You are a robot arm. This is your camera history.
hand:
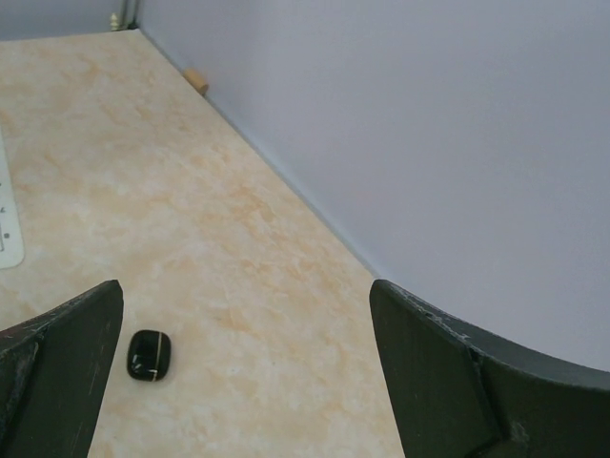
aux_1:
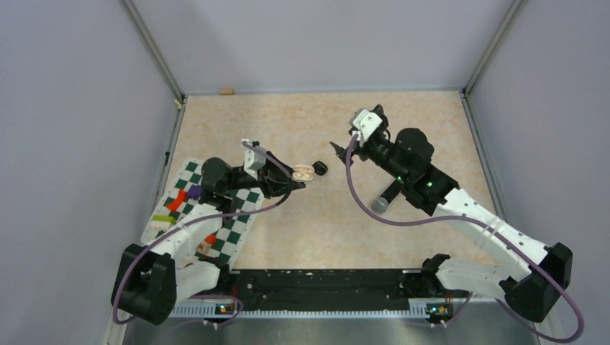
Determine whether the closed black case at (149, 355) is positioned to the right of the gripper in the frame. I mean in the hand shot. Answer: No.
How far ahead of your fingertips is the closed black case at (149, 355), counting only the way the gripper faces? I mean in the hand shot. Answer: 0.097 metres.
